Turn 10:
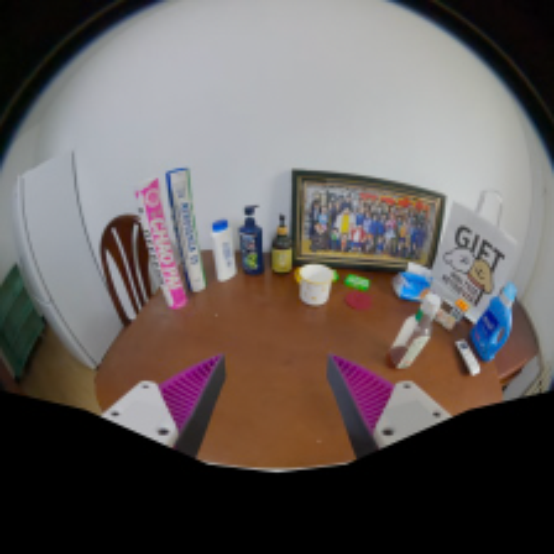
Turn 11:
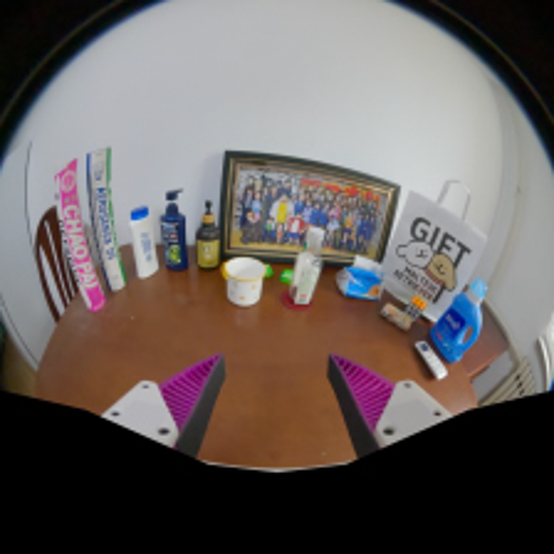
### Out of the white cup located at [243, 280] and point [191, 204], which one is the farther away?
point [191, 204]

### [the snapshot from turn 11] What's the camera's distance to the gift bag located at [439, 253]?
51.1 cm

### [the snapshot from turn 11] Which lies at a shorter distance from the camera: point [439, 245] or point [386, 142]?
point [439, 245]

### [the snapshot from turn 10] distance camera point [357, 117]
56.1 cm

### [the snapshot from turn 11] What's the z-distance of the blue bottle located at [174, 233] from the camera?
52.8 cm

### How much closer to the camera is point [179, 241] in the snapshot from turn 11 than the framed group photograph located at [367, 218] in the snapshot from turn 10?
15.5 cm

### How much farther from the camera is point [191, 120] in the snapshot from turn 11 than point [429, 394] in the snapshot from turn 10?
14.4 cm

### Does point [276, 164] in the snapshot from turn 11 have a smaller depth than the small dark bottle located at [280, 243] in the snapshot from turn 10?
yes

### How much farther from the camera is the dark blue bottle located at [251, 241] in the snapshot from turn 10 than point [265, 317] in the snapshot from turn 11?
16.2 cm

